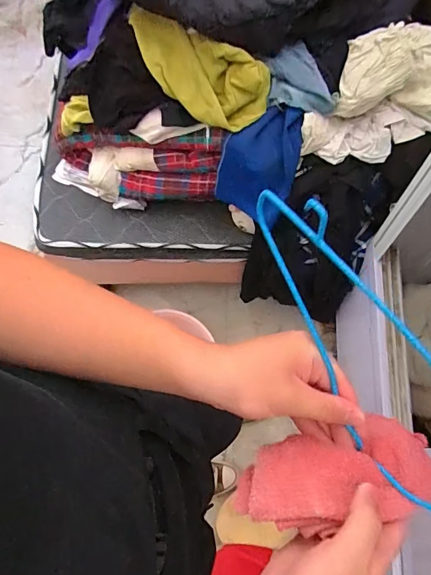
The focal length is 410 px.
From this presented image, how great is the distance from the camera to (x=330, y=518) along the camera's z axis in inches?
11.44

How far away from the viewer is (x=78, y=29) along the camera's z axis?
3.567 feet

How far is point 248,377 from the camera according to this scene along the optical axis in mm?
313

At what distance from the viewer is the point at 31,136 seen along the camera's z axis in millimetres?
1824

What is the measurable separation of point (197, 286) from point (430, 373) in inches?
30.69

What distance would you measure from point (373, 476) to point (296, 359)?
114 mm

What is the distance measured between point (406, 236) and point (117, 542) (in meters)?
0.842

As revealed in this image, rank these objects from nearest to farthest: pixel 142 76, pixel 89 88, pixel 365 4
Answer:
pixel 365 4 → pixel 142 76 → pixel 89 88

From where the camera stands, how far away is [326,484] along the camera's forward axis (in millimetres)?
304

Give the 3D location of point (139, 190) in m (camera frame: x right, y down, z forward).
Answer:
(-0.194, -0.244, 1.129)

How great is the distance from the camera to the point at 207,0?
0.886 m

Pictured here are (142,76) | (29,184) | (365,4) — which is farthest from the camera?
(29,184)

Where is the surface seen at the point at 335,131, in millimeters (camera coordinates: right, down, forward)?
(266, -334, 931)

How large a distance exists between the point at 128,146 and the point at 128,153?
17 millimetres

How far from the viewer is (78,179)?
4.060ft

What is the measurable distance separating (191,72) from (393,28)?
43.0 centimetres

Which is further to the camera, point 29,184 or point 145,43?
point 29,184

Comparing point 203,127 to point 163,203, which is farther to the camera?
point 163,203

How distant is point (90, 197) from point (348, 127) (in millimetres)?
718

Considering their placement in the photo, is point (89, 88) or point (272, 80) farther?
point (89, 88)

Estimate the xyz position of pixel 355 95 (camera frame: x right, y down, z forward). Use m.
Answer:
(0.289, -0.385, 0.875)

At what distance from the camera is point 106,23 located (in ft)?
3.264

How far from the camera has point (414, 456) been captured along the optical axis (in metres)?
0.329
